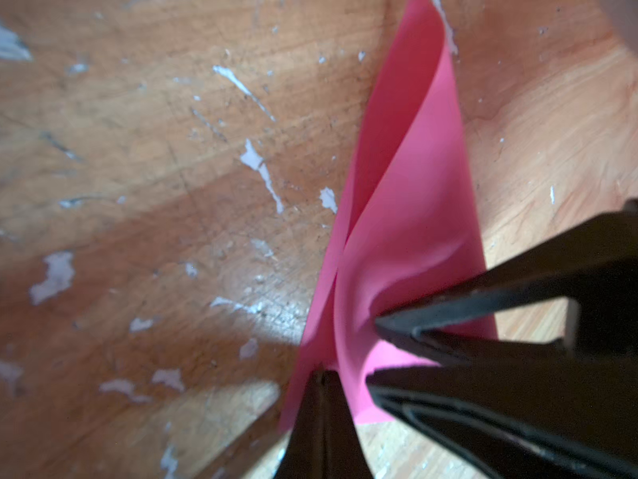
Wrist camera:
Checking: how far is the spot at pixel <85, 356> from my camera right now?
0.065 m
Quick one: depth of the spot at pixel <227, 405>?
0.084 m
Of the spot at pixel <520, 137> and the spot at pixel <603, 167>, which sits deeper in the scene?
The spot at pixel <603, 167>
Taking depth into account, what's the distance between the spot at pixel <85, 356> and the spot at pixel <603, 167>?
0.368 m
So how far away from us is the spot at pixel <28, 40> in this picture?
0.054 m
